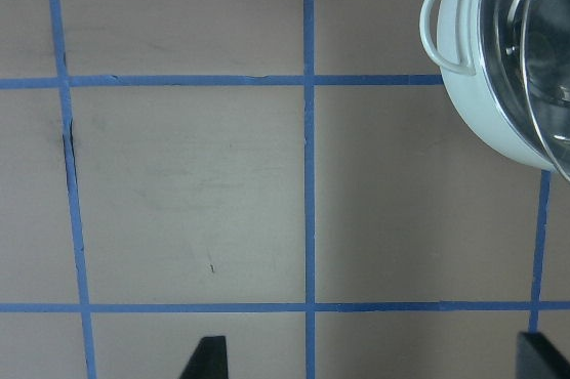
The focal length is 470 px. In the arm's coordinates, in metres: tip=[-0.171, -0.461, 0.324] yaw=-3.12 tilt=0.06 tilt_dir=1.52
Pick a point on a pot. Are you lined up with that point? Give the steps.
Pot: pixel (547, 14)
Going straight down, the gripper lands at: (344, 178)
Gap right in the picture ≈ 0.177 m
Gap up in the picture ≈ 0.150 m
Picture right, in the arm's axes = (cos(yaw), sin(yaw)) = (cos(-3.12), sin(-3.12)) = (-1.000, -0.022)
Picture up, in the arm's axes = (-sin(yaw), cos(yaw)) = (0.022, -1.000)
Move = gap right × picture right + gap up × picture up = 0.177 × (-1.000, -0.022) + 0.150 × (0.022, -1.000) = (-0.174, -0.154) m
Goal = tip + move = (-0.171, -0.461) + (-0.174, -0.154) = (-0.345, -0.615) m
Distance to move = √((-0.174)² + (-0.154)²) = 0.232 m
Lined up (within 0.02 m)? 0.232 ≥ 0.02, so no
